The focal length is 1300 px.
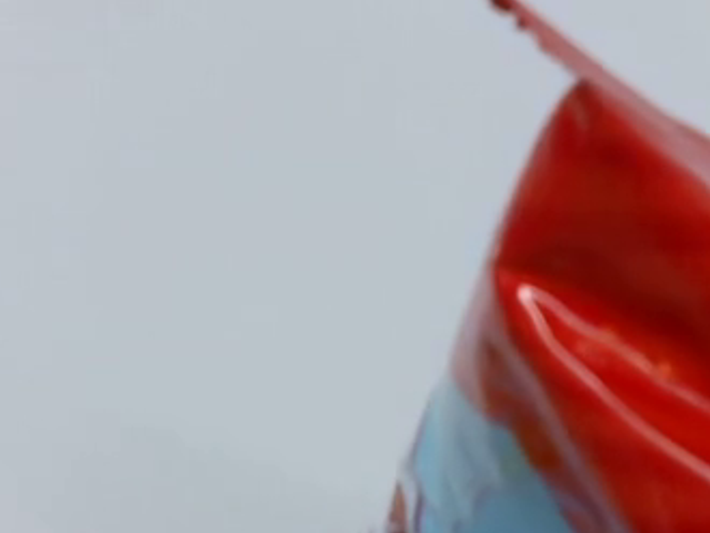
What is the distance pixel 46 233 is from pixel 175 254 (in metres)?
0.06

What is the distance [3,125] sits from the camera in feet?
1.59

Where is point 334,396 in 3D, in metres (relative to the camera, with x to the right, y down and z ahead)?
(-0.006, 0.041, 0.408)

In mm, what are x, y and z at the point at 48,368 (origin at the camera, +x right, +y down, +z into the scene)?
(-114, 38, 476)

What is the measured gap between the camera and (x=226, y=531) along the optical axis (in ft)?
1.42

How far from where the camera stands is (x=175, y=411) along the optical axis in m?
0.44

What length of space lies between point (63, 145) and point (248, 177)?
8.4cm

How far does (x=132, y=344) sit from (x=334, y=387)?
85mm

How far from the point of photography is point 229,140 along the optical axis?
429mm

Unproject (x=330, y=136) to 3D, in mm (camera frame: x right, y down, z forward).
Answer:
(-8, -40, 408)

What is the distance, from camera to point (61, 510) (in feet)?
1.56

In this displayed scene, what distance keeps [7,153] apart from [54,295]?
0.06 metres

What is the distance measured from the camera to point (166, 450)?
17.56 inches

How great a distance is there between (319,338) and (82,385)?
106mm

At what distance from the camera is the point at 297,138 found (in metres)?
0.41

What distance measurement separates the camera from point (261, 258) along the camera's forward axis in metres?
0.42

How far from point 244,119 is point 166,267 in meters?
0.06

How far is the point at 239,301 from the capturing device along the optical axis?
42.7 cm
